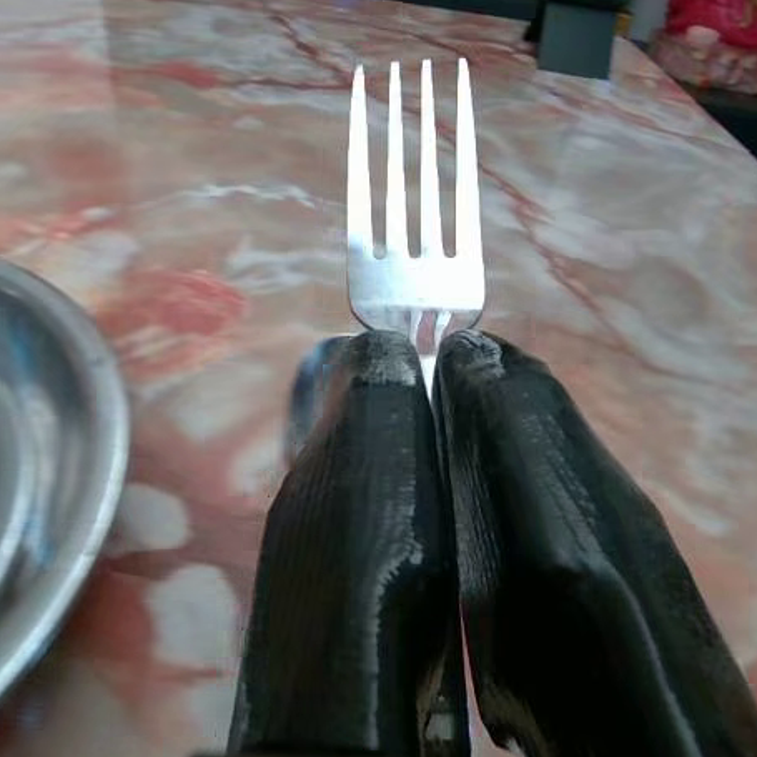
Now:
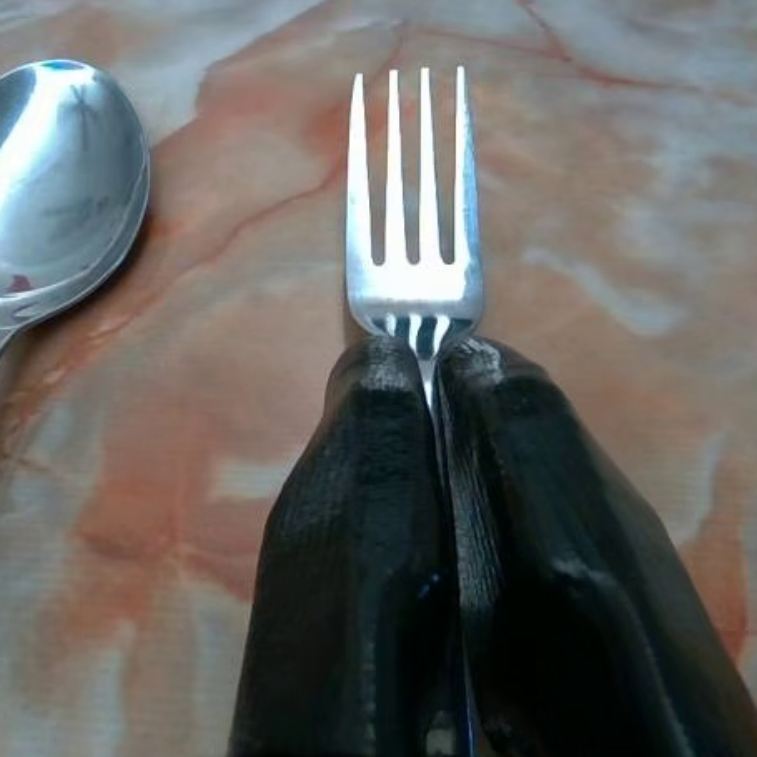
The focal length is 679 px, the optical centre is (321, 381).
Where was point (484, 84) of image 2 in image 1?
[587, 369]
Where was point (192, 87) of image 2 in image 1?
hidden
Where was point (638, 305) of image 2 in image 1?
[706, 520]
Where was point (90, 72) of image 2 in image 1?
hidden
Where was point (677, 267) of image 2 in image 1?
[724, 499]
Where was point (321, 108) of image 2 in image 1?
hidden
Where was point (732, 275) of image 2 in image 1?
[755, 507]
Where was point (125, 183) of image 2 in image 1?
hidden
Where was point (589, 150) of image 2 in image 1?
[659, 420]
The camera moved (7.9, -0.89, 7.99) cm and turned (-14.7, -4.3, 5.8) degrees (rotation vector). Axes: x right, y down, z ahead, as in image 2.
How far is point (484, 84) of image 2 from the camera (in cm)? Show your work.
Same point in image 1: (587, 369)
Lens distortion: small
Corrected for the turn = (587, 369) rotated by (14.7, 4.3, -5.8) degrees = (649, 154)
Parallax in x = 649 - 484 = 165 px
Pixels from centre = 649 - 321 = 328 px
Depth = (focal length * move right - pixels from centre * move ahead) / parallax = (679 * 7.9 - 328 * 7.99) / 165 = (5364.1 - 2620.72) / 165 = 2743.38 / 165 = 16.6 cm
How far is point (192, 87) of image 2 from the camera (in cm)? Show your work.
Same point in image 1: hidden, so can't triangulate
Estimated depth ~ 16.8 cm
